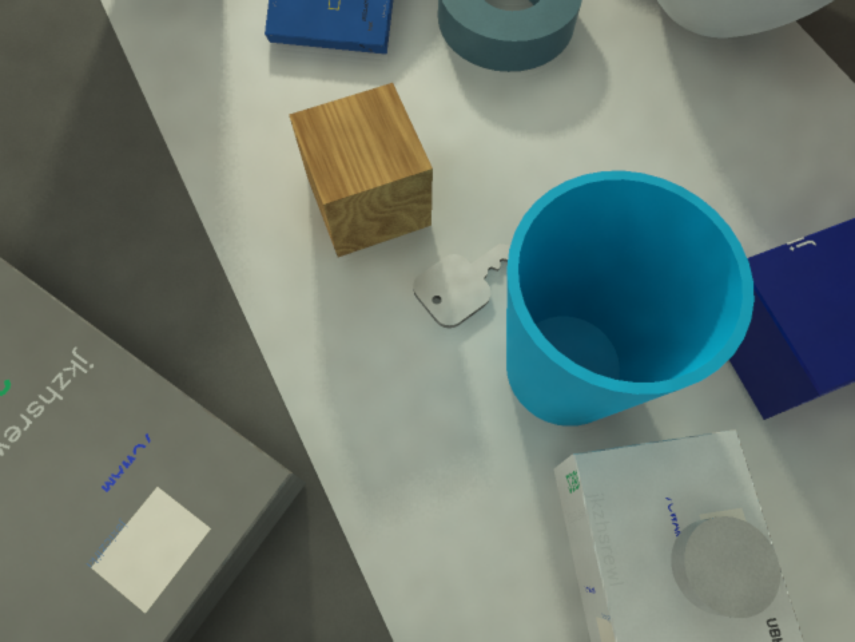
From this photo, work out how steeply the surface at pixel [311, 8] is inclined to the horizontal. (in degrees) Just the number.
20
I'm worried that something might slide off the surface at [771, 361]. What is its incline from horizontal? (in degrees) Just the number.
90
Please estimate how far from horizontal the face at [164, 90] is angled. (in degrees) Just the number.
0
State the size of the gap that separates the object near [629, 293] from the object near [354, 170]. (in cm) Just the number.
5.4
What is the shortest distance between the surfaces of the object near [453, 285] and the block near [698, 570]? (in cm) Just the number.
6.6
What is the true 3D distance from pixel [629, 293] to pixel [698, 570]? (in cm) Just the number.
9.2
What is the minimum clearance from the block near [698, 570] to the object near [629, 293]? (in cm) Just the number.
1.1
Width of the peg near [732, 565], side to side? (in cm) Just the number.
2.7
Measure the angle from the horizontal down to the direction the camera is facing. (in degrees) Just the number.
69
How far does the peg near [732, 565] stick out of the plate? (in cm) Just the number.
1.1
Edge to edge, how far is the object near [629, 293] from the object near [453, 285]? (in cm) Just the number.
1.6
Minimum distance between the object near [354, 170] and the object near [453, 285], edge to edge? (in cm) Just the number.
1.7
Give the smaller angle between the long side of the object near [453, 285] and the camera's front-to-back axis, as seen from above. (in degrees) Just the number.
52
